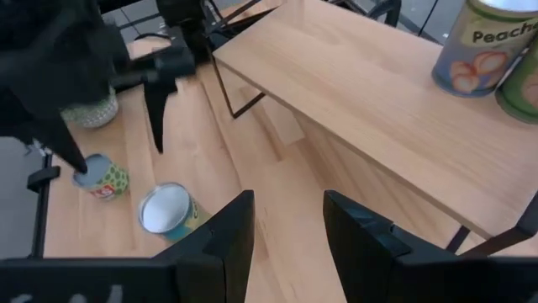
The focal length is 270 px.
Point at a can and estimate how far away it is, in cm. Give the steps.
Pixel: (496, 25)
Opposite edges: (453, 27), (516, 57)
Size in pixels = √((516 - 453)² + (57 - 27)²) = 70 px
Real size ≈ 6.2 cm
Depth = focal length · real size / size in pixels = 270 · 6.2 / 70 = 23.9 cm
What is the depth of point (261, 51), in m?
0.395
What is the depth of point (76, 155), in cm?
25.9
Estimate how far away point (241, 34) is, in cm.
42.4
